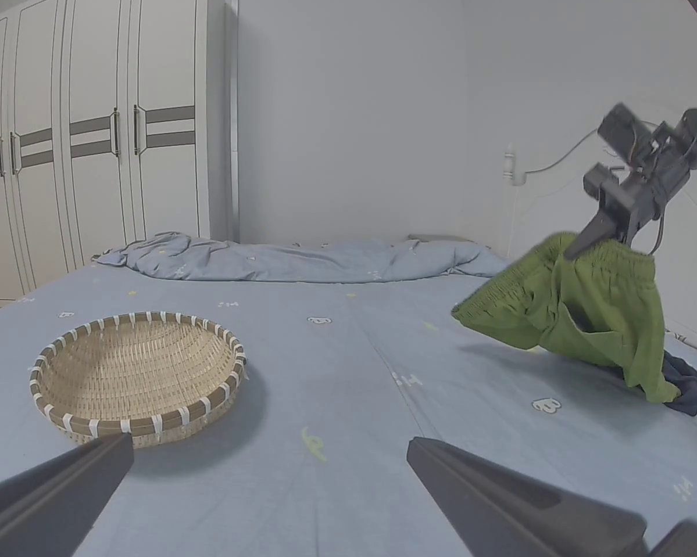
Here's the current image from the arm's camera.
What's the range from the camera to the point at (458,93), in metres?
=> 1.88
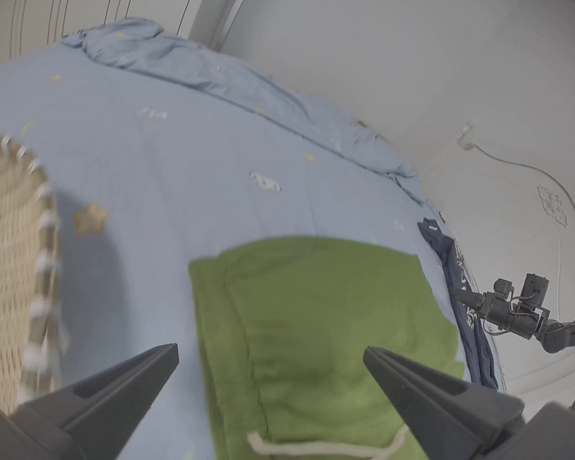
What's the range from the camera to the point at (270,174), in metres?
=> 0.32
